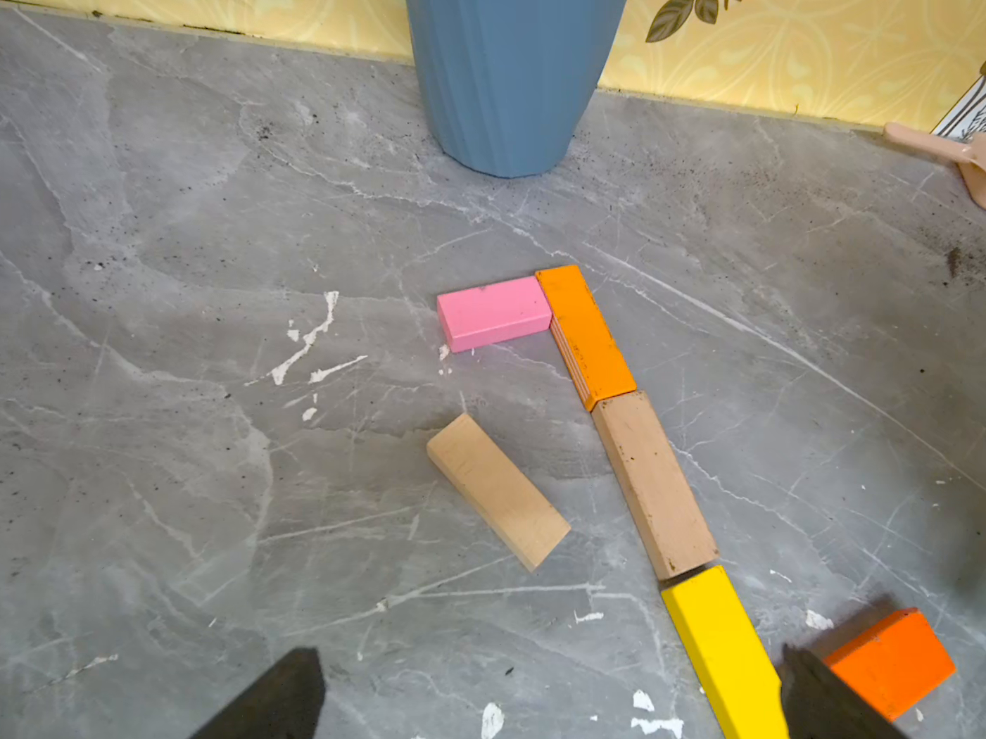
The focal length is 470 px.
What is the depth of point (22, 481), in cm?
19.8
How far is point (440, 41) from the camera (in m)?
0.257
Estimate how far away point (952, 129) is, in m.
0.528
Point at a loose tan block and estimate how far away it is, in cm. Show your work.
Position in the image: (497, 490)
Opposite edges: (443, 429), (552, 550)
Size in the image = √((552 − 443)² + (550 − 429)²) = 163 px
Real size ≈ 7.5 cm
Distance from the camera = focal length × real size ÷ size in the image = 470 × 7.5 ÷ 163 = 21.6 cm
